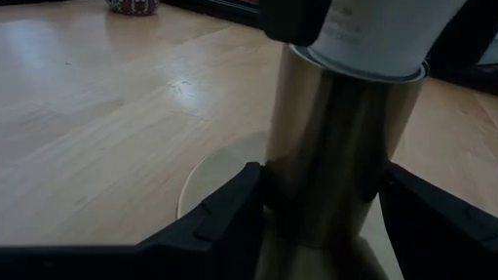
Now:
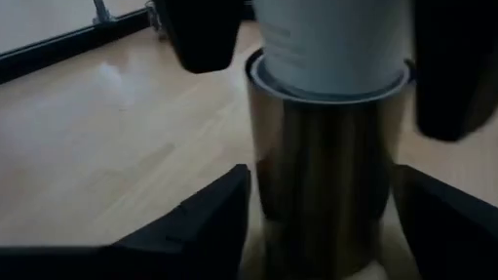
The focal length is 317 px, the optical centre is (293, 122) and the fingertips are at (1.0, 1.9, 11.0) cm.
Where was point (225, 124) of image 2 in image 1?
[176, 92]
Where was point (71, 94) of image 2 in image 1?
out of view
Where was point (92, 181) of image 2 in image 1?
[26, 116]
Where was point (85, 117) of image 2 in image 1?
[17, 62]
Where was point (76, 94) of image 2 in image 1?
[5, 39]
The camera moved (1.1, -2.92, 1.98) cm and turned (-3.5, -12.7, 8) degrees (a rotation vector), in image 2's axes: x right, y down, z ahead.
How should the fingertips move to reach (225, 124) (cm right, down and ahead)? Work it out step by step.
Same point in image 1: (176, 92)
Lens distortion: small
Corrected for the turn = (176, 92) rotated by (3.5, 12.7, -8) degrees = (246, 86)
Shift in y = 86 - 124 = -38 px
Pixels from centre = 86 - 122 = -36 px
Depth = (focal length * move down - pixels from centre * move ahead) / shift = (317 * (-2.92) - (-36) * 1.98) / (-38) = (-925.64 - (-71.28)) / (-38) = -854.36 / (-38) = 22.5 cm
Right of the camera = (x - centre x) * depth / focal length = (225 - 293) * 22.5 / 317 = -4.8 cm
Down from the camera = (y - centre y) * depth / focal length = (124 - 122) * 22.5 / 317 = 0.1 cm
Offset = (right, down, depth) - fingertips = (-4.8, 0.1, 22.5) - (1.0, 1.9, 11.0) = (-5.8, -1.8, 11.5) cm
Is that point where the fingertips would close? no
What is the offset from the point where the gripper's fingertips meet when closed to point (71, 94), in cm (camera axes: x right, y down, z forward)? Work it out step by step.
Same point in image 1: out of view, so can't triangulate
Estimated depth ~ 27.3 cm
Right of the camera ~ -19.4 cm
Down from the camera ~ -2.5 cm
Offset = (right, down, depth) - fingertips = (-19.4, -2.5, 27.3) - (1.0, 1.9, 11.0) = (-20.4, -4.4, 16.3) cm
Is that point where the fingertips would close? no
